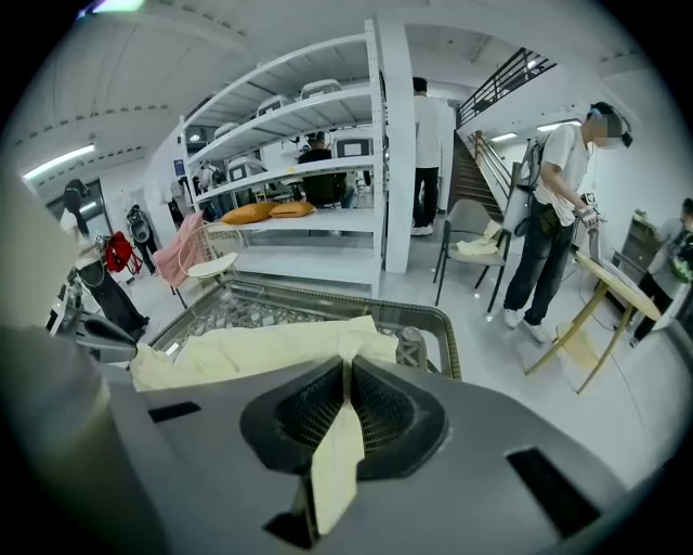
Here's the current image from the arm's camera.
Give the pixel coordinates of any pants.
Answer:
(266, 348)
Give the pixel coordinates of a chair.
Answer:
(468, 217)
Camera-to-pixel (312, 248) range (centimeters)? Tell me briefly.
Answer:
187 centimeters or so.
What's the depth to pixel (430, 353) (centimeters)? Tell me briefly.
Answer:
It's 25 centimeters away.
